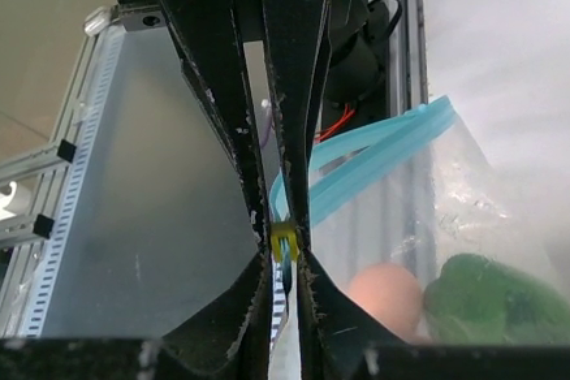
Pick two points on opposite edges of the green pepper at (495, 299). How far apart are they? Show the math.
Physical size ≈ 9.4 cm
Edges: (424, 299), (565, 299)
Size in pixels = 565 - 424 = 141 px
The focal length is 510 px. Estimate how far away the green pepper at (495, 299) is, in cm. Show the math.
Depth = focal length × physical size / size in pixels = 510 × 9.4 / 141 = 34.0 cm
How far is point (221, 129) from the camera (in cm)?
14.7
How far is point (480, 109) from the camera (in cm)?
43.5
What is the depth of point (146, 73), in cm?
74.5
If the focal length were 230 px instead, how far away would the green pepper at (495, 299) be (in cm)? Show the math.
Depth = focal length × physical size / size in pixels = 230 × 9.4 / 141 = 15.3 cm
